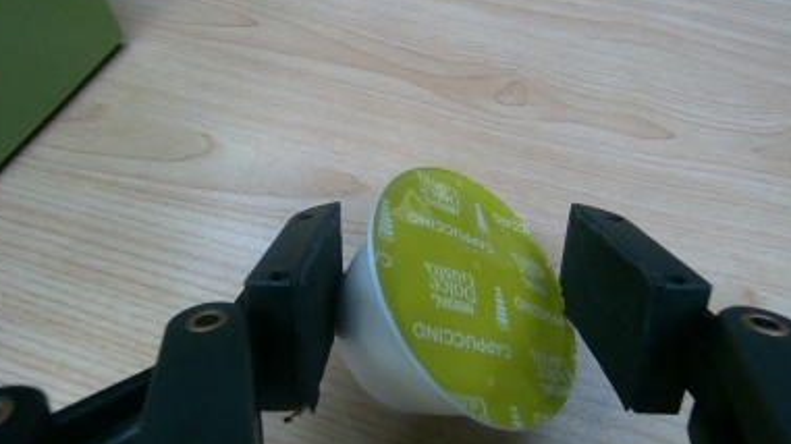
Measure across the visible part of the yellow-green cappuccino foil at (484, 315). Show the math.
Actual span ≈ 5.1 cm
Edge pixels: (400, 175), (547, 419)
Apparent span = √((547 - 400)² + (419 - 175)²) = 285 px
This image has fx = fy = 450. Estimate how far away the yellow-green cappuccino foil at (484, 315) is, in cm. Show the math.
Distance from the camera = focal length × actual span / apparent span = 450 × 5.1 / 285 = 8.1 cm
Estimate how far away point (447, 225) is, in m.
0.09
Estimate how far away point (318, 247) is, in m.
0.08
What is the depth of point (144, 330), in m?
0.11
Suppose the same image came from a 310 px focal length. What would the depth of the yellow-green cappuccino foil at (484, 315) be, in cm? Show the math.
Distance from the camera = focal length × actual span / apparent span = 310 × 5.1 / 285 = 5.5 cm
